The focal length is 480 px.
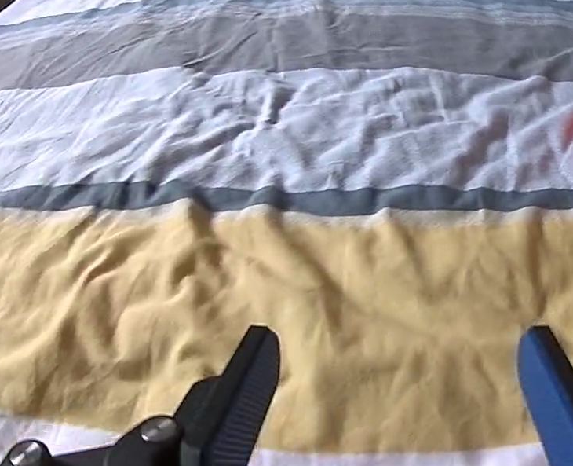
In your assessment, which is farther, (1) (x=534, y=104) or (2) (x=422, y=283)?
(1) (x=534, y=104)

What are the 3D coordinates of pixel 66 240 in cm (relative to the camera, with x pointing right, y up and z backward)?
(-17.5, -0.7, -35.3)

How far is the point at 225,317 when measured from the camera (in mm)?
293

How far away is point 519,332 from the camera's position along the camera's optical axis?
25.7 cm

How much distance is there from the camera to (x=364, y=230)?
334mm

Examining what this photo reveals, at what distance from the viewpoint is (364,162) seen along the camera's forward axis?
38.1 cm

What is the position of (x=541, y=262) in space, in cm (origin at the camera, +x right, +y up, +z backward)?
(17.3, -2.2, -29.7)

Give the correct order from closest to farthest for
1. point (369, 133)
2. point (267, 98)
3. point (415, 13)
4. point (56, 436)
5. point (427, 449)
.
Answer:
1. point (427, 449)
2. point (56, 436)
3. point (369, 133)
4. point (267, 98)
5. point (415, 13)

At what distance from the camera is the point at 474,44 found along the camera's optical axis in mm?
510

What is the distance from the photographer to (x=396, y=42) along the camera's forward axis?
51.7cm

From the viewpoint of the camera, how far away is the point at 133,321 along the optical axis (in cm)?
30.0

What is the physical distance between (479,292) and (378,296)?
6.4 centimetres

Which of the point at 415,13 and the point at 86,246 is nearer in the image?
the point at 86,246

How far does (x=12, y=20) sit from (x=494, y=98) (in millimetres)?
851

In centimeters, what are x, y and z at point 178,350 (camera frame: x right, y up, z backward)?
(-6.7, -7.0, -28.0)

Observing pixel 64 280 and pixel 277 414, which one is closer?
pixel 277 414

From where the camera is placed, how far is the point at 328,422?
242mm

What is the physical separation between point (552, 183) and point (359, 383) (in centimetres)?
23.5

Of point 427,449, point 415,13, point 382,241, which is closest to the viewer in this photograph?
point 427,449

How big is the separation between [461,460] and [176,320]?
18.4 cm

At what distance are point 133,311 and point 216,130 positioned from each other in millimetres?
191

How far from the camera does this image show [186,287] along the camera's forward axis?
309 mm
